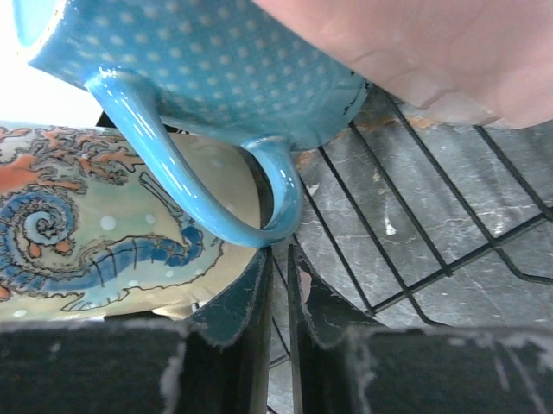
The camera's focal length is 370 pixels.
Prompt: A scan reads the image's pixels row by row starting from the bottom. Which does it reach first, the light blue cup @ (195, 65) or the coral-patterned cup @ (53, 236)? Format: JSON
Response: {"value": "the coral-patterned cup"}

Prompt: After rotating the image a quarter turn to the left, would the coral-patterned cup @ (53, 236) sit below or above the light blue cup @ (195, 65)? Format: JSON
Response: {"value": "below"}

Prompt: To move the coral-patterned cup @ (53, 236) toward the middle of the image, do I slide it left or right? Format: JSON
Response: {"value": "right"}

